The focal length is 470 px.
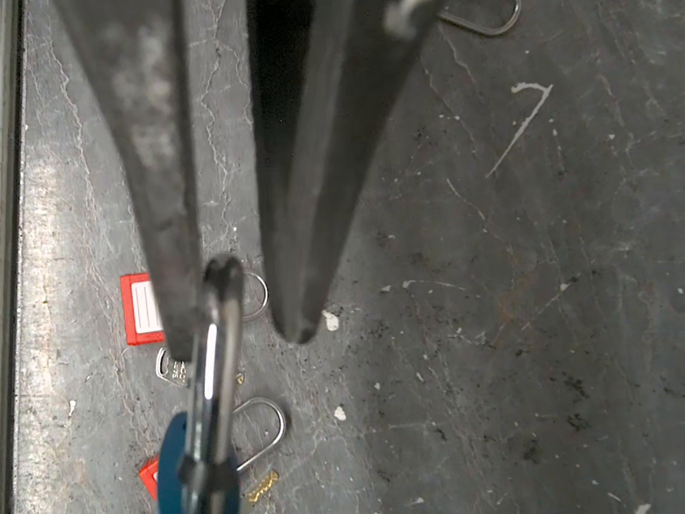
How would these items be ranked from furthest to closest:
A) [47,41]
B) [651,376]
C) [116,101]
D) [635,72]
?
[635,72]
[651,376]
[47,41]
[116,101]

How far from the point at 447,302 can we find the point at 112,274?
0.20m

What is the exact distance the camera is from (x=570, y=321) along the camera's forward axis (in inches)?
13.44

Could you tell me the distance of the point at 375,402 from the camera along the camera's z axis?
11.82 inches

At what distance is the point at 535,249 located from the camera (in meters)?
0.34

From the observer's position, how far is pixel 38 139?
26.3cm

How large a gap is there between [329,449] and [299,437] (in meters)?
0.02

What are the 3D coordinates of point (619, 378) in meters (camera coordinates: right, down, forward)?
(0.155, 0.070, 0.344)

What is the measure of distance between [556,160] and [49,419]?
34.5 centimetres

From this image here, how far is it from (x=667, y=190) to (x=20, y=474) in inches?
16.74

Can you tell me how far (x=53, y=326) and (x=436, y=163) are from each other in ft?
0.84

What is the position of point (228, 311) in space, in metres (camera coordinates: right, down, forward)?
(-0.017, 0.007, 0.068)

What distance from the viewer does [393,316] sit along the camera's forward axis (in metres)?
0.31

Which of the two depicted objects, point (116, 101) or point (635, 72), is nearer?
point (116, 101)

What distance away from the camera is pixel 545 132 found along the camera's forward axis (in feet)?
1.17

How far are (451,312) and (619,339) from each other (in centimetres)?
10.0

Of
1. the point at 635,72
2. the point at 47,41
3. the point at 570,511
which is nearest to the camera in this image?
the point at 47,41

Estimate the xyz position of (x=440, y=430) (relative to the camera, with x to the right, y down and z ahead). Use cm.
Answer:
(5.3, 9.8, 30.9)

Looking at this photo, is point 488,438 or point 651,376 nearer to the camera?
point 488,438

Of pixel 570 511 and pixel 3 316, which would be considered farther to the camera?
pixel 570 511

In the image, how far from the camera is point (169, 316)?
0.07m

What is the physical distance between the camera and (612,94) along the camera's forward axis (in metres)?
0.37

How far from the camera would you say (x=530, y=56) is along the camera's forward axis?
360 mm
